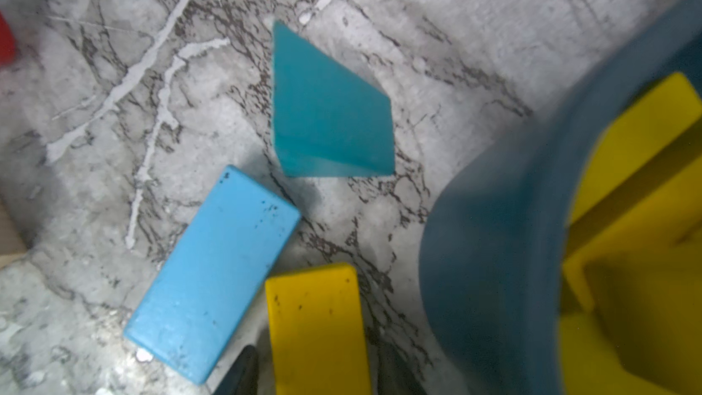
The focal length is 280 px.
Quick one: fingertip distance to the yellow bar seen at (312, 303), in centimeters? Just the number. 2.3
